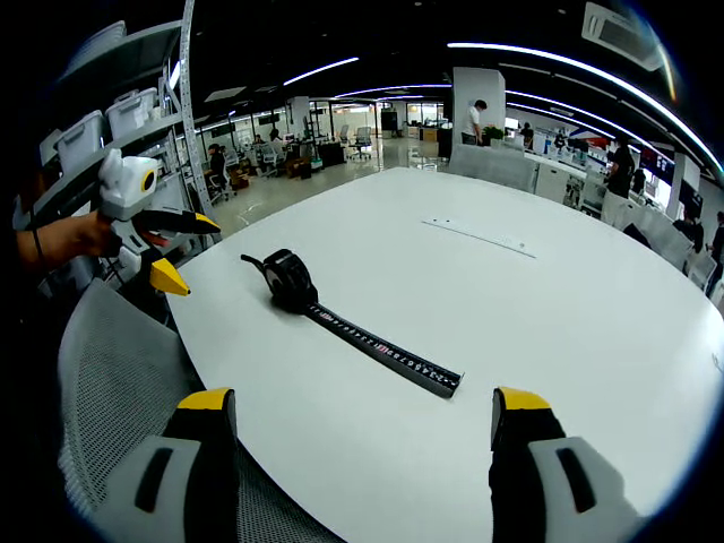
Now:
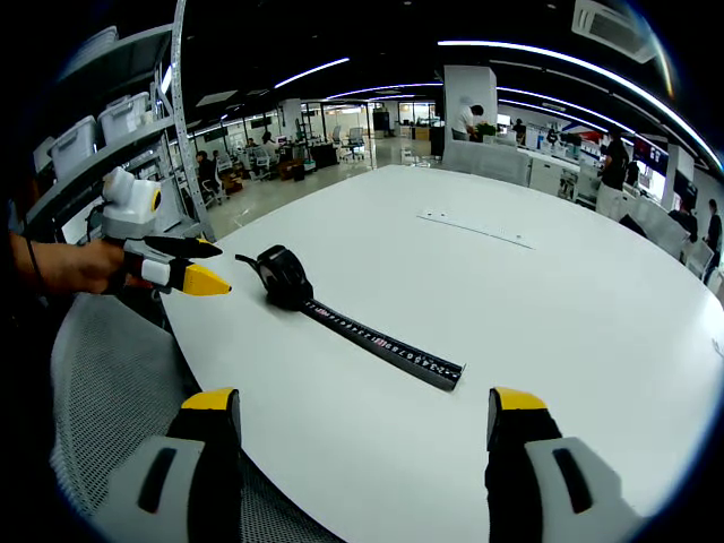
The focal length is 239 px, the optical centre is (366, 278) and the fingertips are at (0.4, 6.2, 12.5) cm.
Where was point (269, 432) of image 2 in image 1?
[270, 431]
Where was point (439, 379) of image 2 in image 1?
[438, 387]
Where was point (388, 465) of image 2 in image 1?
[386, 467]
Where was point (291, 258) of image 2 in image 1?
[297, 263]
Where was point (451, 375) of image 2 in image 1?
[449, 383]
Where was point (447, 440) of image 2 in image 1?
[444, 445]
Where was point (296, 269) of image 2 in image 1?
[302, 274]
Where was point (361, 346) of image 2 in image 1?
[363, 352]
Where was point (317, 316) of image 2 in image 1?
[321, 320]
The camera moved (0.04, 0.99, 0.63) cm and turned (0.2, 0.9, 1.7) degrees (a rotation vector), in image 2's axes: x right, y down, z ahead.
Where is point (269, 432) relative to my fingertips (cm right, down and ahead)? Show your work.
Match in image 1: (270, 431)
Lens distortion: too large to triangulate
Depth by eye ≈ 19.9 cm
Right of the camera ≈ -10.1 cm
Down from the camera ≈ 16.2 cm
From the fingertips = (right, down, depth) − fingertips = (-10.1, 16.2, 19.9) − (0.4, 6.2, 12.5) = (-10.5, 10.0, 7.4) cm
Between the fingers? no
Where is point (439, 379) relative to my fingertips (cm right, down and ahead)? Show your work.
Match in image 1: (438, 387)
Lens distortion: too large to triangulate
Depth by eye ≈ 23.0 cm
Right of the camera ≈ 7.8 cm
Down from the camera ≈ 10.7 cm
From the fingertips = (right, down, depth) − fingertips = (7.8, 10.7, 23.0) − (0.4, 6.2, 12.5) = (7.4, 4.5, 10.5) cm
Between the fingers? no
